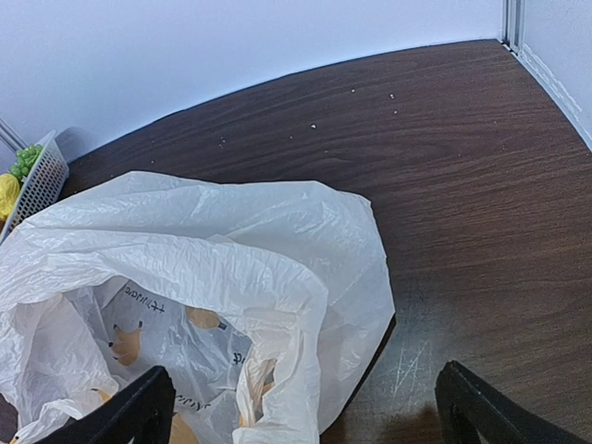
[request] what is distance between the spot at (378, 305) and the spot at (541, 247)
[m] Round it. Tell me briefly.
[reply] That's roughly 0.16 metres.
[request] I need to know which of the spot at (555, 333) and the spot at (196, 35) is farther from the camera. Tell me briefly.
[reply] The spot at (196, 35) is more distant.
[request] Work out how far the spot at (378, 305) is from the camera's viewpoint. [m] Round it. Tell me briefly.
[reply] 0.21 metres, roughly.
